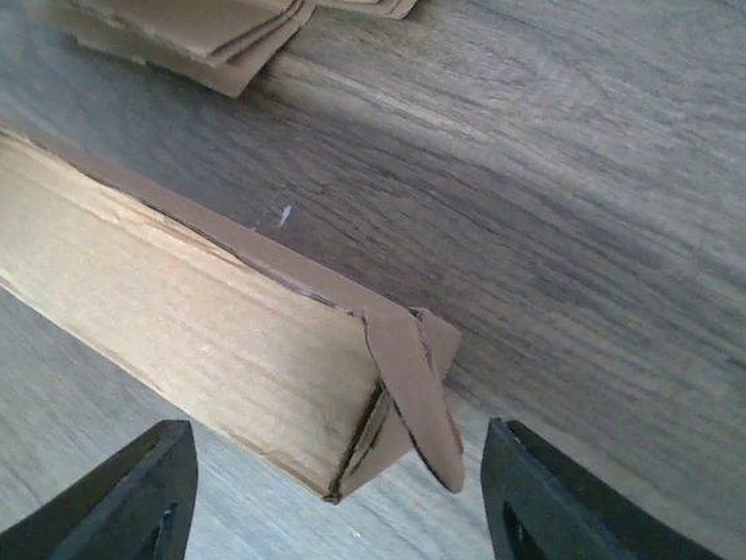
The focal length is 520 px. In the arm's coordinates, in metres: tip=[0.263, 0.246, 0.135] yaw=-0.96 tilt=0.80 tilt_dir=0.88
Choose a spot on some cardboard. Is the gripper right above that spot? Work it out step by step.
Cardboard: at (284, 356)
Going straight down, the gripper lands at: (373, 448)
Error right in the image ≈ -0.022 m
Error up in the image ≈ 0.023 m
Image right, in the arm's axes = (cos(yaw), sin(yaw)) = (cos(-0.96), sin(-0.96)) = (0.574, -0.819)
Image up, in the arm's axes = (-sin(yaw), cos(yaw)) = (0.819, 0.574)
Move = error right · image right + error up · image up = -0.022 · (0.574, -0.819) + 0.023 · (0.819, 0.574) = (0.006, 0.031) m
New position = tip + move = (0.263, 0.246) + (0.006, 0.031) = (0.269, 0.277) m
Length of the move = √(0.006² + 0.031²) = 0.032 m
Lined up (within 0.02 m)? 0.032 ≥ 0.02, so no
